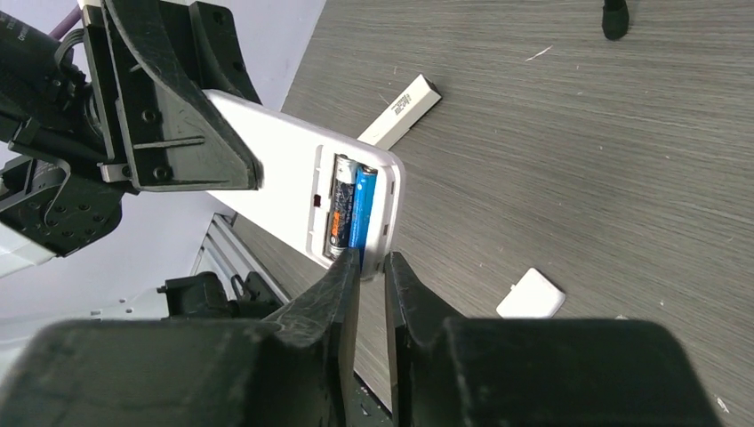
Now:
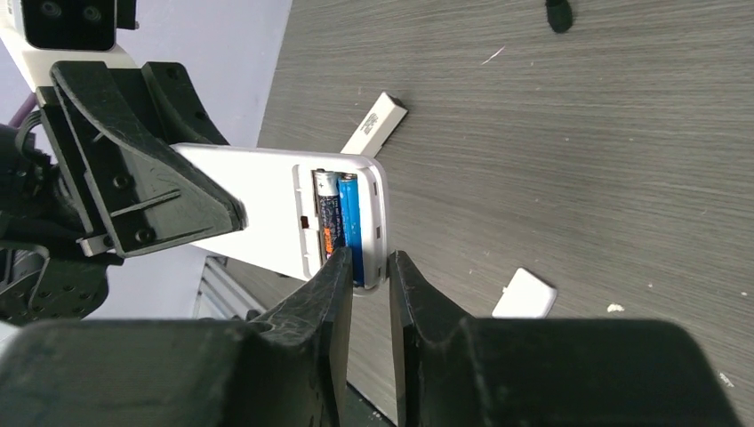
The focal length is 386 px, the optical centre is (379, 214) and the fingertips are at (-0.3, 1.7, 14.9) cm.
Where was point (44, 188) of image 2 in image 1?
[75, 105]
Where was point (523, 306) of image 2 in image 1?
[529, 306]
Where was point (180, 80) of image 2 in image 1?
[224, 26]
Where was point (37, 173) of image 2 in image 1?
[70, 90]
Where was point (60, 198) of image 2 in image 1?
[88, 118]
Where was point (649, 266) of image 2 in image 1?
[664, 284]
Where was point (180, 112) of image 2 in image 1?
[219, 59]
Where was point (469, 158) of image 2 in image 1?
[496, 153]
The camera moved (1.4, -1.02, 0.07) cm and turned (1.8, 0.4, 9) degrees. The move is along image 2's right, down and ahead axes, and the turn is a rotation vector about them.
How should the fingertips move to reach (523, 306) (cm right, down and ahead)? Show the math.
Match in image 1: (529, 306)
Lens distortion: small
With the camera's turn undone = (529, 306) rotated by (-1.8, -0.4, -9) degrees = (540, 294)
Parallax in x = 540 − 523 = 17 px
Pixels from centre = 540 − 379 = 161 px
Depth = (focal length × move right − pixels from centre × move ahead) / parallax = (386 × 1.4 − 161 × 0.07) / 17 = (540.4 − 11.27) / 17 = 529.13 / 17 = 31.1 cm
Right of the camera = (x − centre x) × depth / focal length = (523 − 379) × 31.1 / 386 = 11.6 cm
Down from the camera = (y − centre y) × depth / focal length = (306 − 214) × 31.1 / 386 = 7.4 cm
From the fingertips = (right, down, depth) − fingertips = (11.6, 7.4, 31.1) − (-0.3, 1.7, 14.9) = (11.9, 5.7, 16.2) cm
Between the fingers? no
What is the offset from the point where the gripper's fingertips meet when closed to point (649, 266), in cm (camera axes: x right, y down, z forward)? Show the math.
Match in image 1: (664, 284)
Lens distortion: small
With the camera's turn undone = (664, 284) rotated by (-1.8, -0.4, -9) degrees = (669, 251)
Parallax in x = 669 − 649 = 20 px
Pixels from centre = 669 − 379 = 290 px
Depth = (focal length × move right − pixels from centre × move ahead) / parallax = (386 × 1.4 − 290 × 0.07) / 20 = (540.4 − 20.3) / 20 = 520.1 / 20 = 26.0 cm
Right of the camera ≈ 18.5 cm
Down from the camera ≈ 3.5 cm
From the fingertips = (right, down, depth) − fingertips = (18.5, 3.5, 26.0) − (-0.3, 1.7, 14.9) = (18.8, 1.8, 11.1) cm
Between the fingers? no
